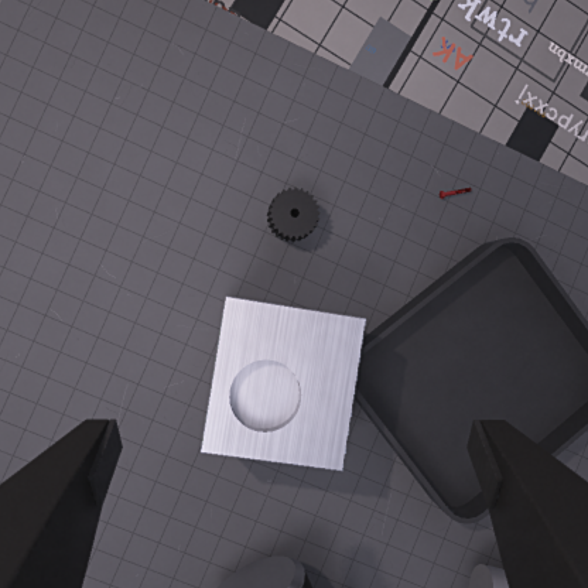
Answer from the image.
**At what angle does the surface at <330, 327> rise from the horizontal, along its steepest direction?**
0°

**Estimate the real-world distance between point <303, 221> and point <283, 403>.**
11.4 cm

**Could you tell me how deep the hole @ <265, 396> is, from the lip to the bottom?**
0.8 cm

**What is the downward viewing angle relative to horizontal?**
83°

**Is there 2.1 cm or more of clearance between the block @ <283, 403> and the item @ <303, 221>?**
yep

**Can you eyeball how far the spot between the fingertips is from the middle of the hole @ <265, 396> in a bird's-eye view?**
1.2 cm

